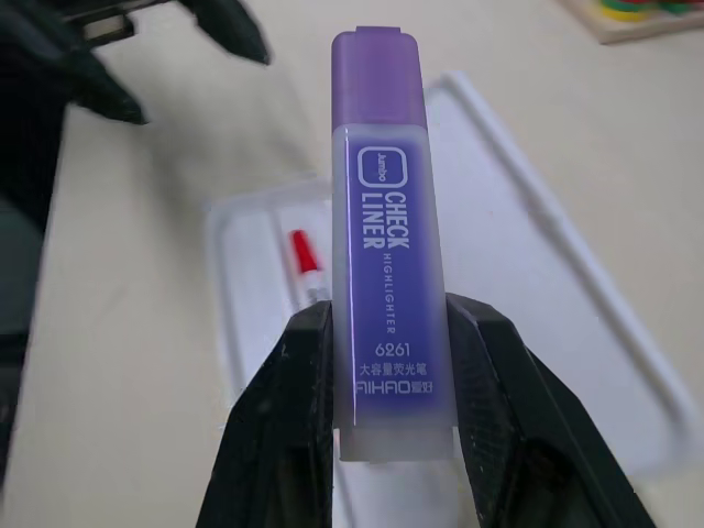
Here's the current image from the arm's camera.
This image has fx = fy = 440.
[INFO] spatial distance the surface at column 221, row 140 to the surface at column 79, row 53 (millimeters): 155
[INFO] spatial distance the surface at column 223, row 277 to the surface at column 341, row 99 (millimeters): 158
[INFO] spatial distance the surface at column 337, row 205 to the surface at column 197, row 155 (millimeters): 234
[INFO] camera range to the surface at column 337, row 205 (millimeters): 100
[INFO] larger camera distance the surface at column 341, row 99 or the surface at column 223, row 277: surface at column 223, row 277
[INFO] camera depth of the surface at column 221, row 140 (millimeters): 310
[INFO] depth of the surface at column 79, row 53 (millimeters): 156
